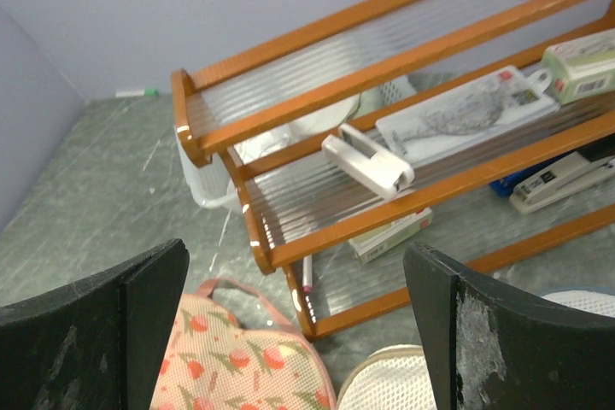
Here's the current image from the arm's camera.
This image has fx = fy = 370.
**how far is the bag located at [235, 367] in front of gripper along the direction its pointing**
Approx. 51 mm.

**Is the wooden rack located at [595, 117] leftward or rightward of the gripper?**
Right.

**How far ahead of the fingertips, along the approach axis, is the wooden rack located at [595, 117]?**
Approx. 236 mm.

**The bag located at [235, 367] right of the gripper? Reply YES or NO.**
NO.

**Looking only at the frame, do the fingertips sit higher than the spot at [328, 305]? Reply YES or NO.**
YES.

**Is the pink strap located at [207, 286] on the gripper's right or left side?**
Left.

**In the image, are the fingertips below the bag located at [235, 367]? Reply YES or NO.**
NO.

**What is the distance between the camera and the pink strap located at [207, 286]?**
Approx. 552 mm.

